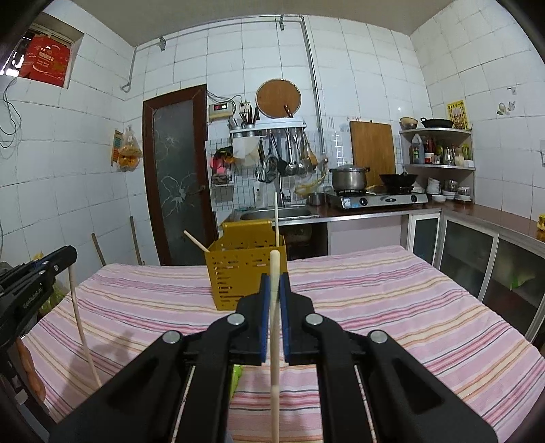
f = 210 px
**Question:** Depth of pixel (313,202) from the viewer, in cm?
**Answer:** 159.0 cm

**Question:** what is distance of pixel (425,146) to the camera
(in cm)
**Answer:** 144.0 cm

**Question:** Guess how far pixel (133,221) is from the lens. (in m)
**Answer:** 1.716 m

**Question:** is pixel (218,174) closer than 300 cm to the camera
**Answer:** yes

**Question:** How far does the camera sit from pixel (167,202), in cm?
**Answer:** 171.0 cm

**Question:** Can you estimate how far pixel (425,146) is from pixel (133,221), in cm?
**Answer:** 282.8 cm

